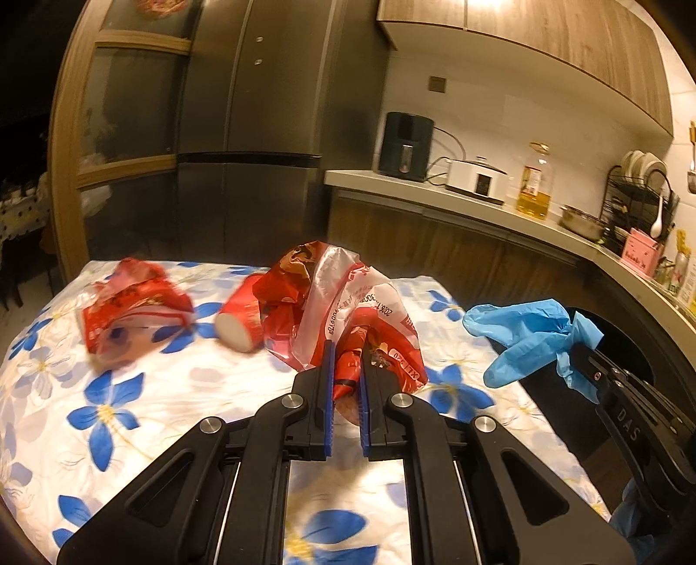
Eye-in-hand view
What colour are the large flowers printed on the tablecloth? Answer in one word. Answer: Blue
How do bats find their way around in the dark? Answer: Many bats use echolocation, making high-pitched sounds and listening for the echoes.
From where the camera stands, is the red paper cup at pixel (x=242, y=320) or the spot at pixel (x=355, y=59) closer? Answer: red paper cup at pixel (x=242, y=320)
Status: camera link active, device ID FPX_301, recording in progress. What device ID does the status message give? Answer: FPX_301
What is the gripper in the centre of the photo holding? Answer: A crumpled red plastic wrapper
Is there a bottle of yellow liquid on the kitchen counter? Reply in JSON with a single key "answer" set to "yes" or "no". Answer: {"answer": "yes"}
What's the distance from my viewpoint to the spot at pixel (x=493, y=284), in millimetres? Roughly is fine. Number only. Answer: 809
